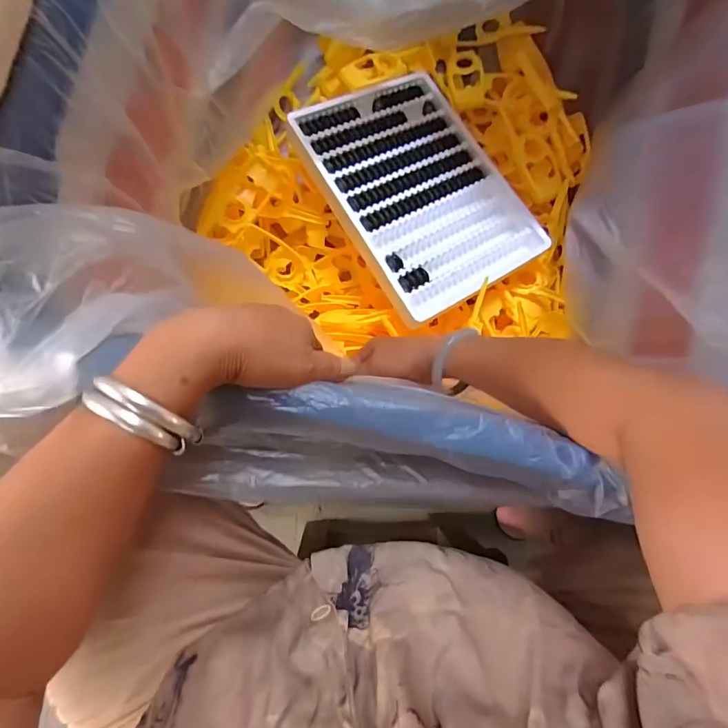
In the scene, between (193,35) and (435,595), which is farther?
(193,35)

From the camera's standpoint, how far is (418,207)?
0.599 m

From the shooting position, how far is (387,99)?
0.638m

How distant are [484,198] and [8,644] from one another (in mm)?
665

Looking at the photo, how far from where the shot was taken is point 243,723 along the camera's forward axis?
201 mm

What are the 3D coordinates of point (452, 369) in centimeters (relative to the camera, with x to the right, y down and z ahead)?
(8.2, 0.5, 38.8)

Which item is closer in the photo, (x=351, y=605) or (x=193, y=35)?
(x=351, y=605)

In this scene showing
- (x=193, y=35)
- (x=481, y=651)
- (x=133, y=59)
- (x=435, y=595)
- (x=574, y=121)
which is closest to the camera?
(x=481, y=651)

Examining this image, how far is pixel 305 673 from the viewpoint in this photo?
0.220 meters

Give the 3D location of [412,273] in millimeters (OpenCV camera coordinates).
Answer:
(66, -123, 571)

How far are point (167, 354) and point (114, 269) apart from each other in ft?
0.254

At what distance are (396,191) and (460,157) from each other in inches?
4.95

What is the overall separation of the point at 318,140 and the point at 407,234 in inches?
7.05

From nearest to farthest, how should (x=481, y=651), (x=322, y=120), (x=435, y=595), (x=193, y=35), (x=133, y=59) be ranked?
(x=481, y=651), (x=435, y=595), (x=133, y=59), (x=193, y=35), (x=322, y=120)

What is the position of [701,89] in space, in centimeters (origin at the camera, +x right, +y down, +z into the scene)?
(35.4, -28.7, 44.2)

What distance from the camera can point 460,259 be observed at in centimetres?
61.2

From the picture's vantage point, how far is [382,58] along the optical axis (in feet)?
2.192

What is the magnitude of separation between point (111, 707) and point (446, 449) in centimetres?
26.3

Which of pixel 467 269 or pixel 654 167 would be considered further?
pixel 467 269

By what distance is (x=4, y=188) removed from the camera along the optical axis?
27.2cm

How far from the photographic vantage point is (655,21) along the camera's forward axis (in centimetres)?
57.2

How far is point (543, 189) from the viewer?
2.143 feet

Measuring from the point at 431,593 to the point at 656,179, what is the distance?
51.4 centimetres
